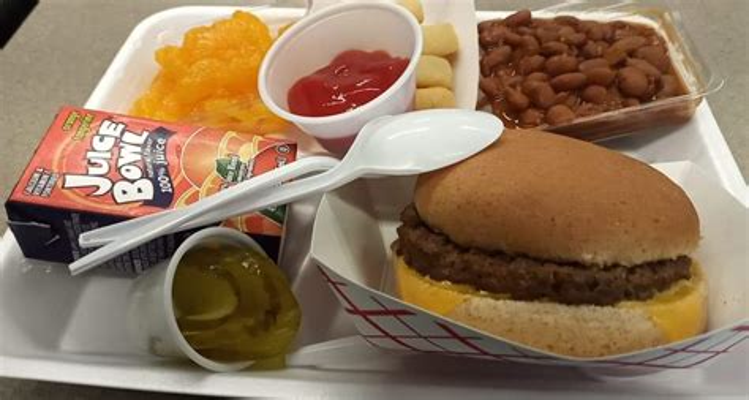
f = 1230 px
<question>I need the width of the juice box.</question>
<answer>The breadth of the juice box is about 0.055 m.</answer>
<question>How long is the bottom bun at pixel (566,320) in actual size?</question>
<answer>End to end, the bottom bun at pixel (566,320) spans about 0.091 m.</answer>
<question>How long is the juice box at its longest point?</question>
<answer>The actual length of the juice box is close to 0.102 m.</answer>
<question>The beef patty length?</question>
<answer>The longest visible dimension of the beef patty is 0.089 m.</answer>
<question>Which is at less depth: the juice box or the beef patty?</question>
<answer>Weighing the juice box against the beef patty for camera distance, the nearer is the beef patty.</answer>
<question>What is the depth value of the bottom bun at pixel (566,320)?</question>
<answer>The bottom bun at pixel (566,320) appears at a camera distance of 0.371 m.</answer>
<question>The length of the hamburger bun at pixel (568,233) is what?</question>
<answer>The estimate for the length of the hamburger bun at pixel (568,233) is 0.091 m.</answer>
